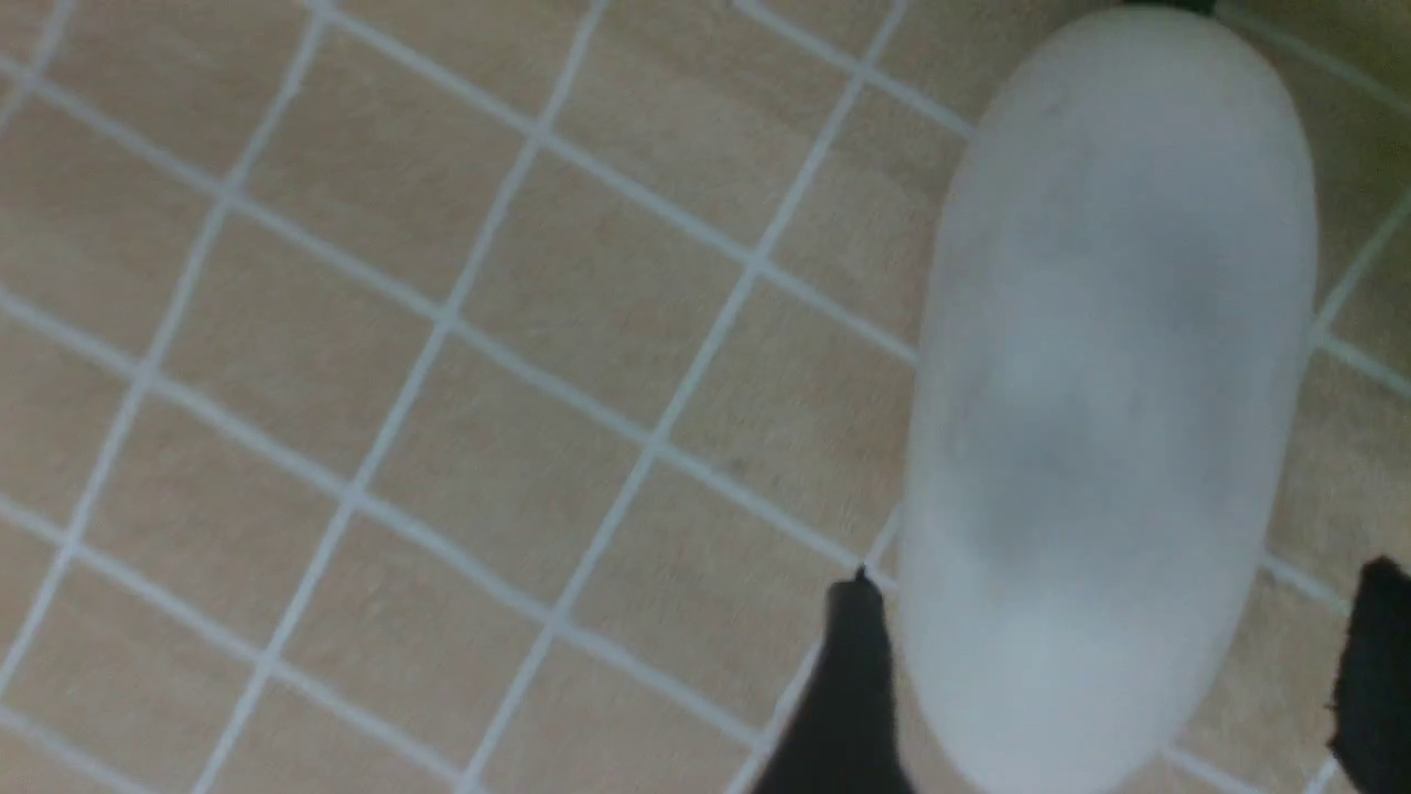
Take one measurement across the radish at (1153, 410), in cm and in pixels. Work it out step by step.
Physical size ≈ 6.0 cm
Edge pixels: (917, 381), (1291, 428)
Size in pixels = √((1291 − 917)² + (428 − 381)²) = 377 px
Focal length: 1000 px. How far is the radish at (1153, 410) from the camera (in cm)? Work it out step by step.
Distance from the camera = focal length × physical size / size in pixels = 1000 × 6.0 / 377 = 15.9 cm
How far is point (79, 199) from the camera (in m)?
0.209
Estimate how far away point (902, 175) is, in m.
0.196
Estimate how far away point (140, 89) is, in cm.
20.5
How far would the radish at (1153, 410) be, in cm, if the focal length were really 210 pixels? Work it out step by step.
Distance from the camera = focal length × physical size / size in pixels = 210 × 6.0 / 377 = 3.3 cm
